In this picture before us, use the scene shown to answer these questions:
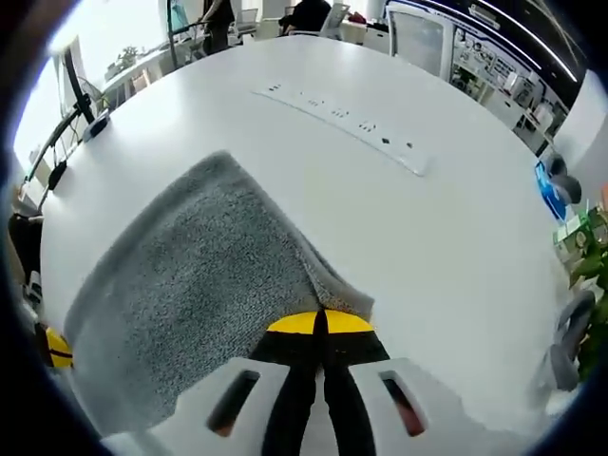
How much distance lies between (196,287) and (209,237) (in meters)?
0.03

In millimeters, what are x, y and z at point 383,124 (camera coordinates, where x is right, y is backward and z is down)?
(92, -238, -131)

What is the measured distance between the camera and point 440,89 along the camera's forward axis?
0.39m

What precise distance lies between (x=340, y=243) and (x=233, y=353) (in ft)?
0.35

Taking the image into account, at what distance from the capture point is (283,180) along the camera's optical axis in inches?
6.96

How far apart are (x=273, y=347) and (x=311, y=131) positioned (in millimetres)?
213

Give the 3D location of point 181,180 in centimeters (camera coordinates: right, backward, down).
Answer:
(-11.2, -14.0, -3.5)

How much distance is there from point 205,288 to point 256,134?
173 mm

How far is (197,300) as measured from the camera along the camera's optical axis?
0.338 feet

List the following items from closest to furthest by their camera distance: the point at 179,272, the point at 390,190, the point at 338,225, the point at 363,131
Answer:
the point at 179,272, the point at 338,225, the point at 390,190, the point at 363,131

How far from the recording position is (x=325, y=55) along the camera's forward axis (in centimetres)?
41.3

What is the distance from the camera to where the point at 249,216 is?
130 millimetres

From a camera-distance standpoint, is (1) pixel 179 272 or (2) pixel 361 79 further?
(2) pixel 361 79

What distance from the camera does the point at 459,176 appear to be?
0.675 feet

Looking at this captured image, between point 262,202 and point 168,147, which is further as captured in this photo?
point 168,147

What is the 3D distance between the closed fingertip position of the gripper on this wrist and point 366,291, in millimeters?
27

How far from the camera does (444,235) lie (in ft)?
0.53

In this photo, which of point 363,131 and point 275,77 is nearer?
point 363,131

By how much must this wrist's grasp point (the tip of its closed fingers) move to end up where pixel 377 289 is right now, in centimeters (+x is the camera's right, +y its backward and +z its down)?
(3.4, -0.7, -0.7)

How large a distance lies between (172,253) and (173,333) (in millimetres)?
56

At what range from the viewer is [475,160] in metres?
0.23

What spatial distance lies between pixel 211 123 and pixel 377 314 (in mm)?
285

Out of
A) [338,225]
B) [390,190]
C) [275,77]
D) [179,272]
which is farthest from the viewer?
[275,77]

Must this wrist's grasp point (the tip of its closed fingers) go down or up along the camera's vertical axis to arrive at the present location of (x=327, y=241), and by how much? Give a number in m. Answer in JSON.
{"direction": "up", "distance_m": 0.040}

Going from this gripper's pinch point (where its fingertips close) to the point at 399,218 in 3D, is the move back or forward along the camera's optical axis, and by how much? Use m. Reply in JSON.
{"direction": "forward", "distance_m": 0.038}

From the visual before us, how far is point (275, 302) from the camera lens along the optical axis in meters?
0.11

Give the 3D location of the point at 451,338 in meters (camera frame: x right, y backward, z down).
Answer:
(0.111, -0.115, 0.095)
